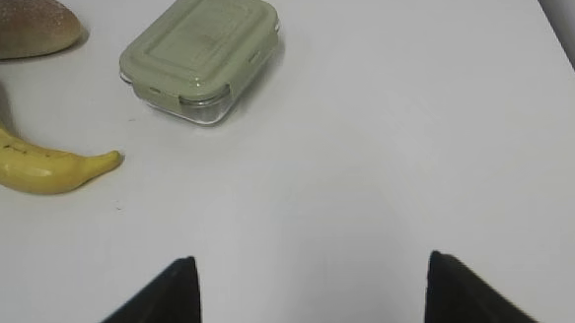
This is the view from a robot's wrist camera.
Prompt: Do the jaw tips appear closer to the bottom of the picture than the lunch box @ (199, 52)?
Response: yes

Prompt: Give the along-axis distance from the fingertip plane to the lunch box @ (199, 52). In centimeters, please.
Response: 33.4 centimeters

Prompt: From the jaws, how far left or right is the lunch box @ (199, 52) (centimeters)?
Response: left: 9.2 centimeters

